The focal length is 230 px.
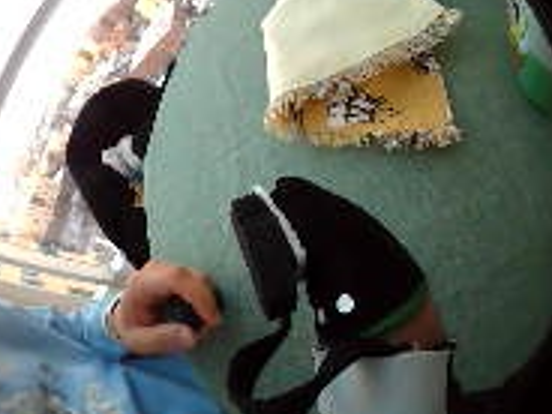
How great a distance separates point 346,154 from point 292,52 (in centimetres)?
10.6

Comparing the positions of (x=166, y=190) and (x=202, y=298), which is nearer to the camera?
(x=202, y=298)

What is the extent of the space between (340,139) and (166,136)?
298 mm

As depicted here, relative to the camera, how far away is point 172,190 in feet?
0.98

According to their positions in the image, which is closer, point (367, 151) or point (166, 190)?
point (367, 151)

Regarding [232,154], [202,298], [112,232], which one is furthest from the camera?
[112,232]

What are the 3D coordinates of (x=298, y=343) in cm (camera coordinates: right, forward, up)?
(2.3, 16.9, -10.2)

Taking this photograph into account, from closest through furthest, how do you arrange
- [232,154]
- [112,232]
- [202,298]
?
[202,298], [232,154], [112,232]

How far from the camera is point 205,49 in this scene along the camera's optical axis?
0.38 metres

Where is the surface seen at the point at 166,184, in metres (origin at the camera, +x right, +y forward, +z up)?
(-0.157, 0.312, 0.032)

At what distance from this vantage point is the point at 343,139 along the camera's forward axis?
0.18m

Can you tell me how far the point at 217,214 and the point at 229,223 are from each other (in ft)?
0.07

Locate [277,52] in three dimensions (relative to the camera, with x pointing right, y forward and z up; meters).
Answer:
(0.011, 0.204, 0.149)

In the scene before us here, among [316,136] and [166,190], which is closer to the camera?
[316,136]

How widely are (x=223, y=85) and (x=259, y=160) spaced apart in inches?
6.36

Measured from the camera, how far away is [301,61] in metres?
0.19

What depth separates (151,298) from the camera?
0.593 ft

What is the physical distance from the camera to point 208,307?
0.18m

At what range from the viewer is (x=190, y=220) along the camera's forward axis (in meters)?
0.27

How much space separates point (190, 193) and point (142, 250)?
14.93 inches

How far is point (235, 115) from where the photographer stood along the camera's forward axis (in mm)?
280

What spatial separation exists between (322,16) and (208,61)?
25.1cm

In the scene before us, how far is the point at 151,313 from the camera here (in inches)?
7.39
